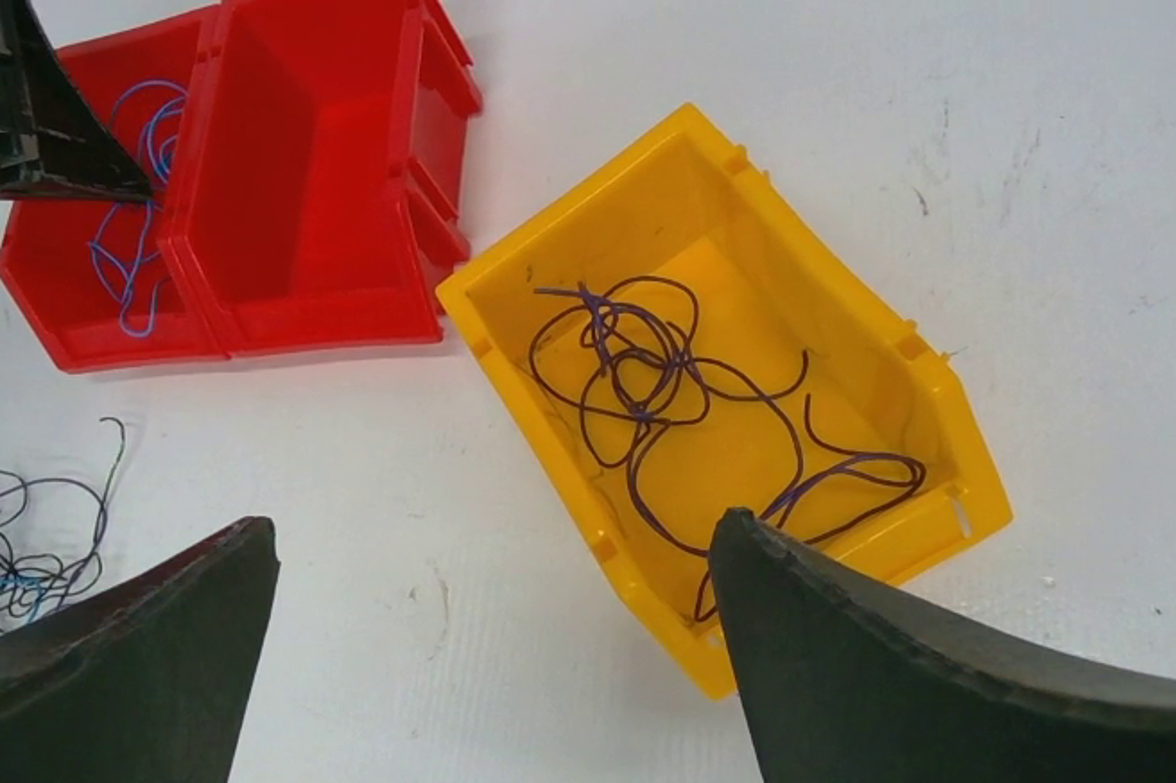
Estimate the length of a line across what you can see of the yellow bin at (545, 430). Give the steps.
Real size ~ 12.0 cm
Edge pixels: (557, 490), (879, 295)
Size in pixels = sqrt((879 - 557)**2 + (490 - 295)**2) = 376 px
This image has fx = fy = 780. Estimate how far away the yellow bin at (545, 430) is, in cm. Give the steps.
Distance from the camera = focal length * real size / size in pixels = 780 * 12.0 / 376 = 24.9 cm
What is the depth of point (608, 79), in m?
0.395
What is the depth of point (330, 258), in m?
0.426
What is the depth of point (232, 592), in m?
0.125
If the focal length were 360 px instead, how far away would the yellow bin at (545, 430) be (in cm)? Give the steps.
Distance from the camera = focal length * real size / size in pixels = 360 * 12.0 / 376 = 11.5 cm
